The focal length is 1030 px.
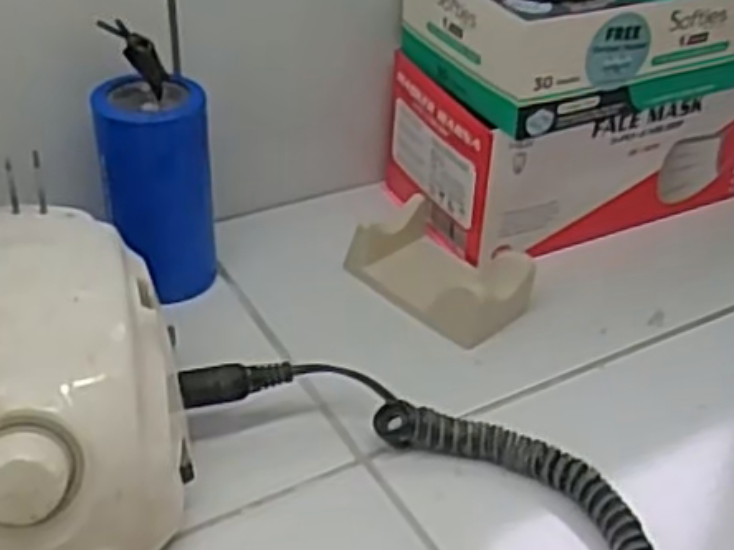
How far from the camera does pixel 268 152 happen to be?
563 mm

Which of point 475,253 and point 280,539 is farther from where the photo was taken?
point 475,253

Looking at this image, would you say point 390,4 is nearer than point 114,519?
No

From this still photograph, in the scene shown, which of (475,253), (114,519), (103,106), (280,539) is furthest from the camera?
(475,253)

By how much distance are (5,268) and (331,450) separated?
147 mm

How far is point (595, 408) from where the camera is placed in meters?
0.97

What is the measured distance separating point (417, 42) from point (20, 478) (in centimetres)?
29.9

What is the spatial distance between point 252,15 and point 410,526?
0.27 meters

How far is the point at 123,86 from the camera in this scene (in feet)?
1.55

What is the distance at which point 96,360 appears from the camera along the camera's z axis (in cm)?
37.4

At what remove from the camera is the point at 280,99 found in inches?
21.62

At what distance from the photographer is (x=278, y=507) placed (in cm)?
41.7

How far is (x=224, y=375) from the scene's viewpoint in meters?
0.43

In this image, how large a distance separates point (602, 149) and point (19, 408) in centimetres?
31.0

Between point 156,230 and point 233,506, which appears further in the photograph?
point 156,230

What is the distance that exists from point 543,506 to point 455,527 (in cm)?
3.6

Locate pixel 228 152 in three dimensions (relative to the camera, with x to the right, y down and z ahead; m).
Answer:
(-0.072, -0.065, 0.555)

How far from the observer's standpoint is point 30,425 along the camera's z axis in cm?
35.5

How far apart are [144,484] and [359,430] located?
0.342 ft

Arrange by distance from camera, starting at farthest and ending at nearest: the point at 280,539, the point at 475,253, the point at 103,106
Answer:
1. the point at 475,253
2. the point at 103,106
3. the point at 280,539

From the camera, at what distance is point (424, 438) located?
0.43 metres

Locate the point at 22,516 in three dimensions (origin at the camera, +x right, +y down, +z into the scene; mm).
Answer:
(-109, 77, 344)

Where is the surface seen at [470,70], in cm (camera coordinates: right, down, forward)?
(5.0, -9.9, 49.0)
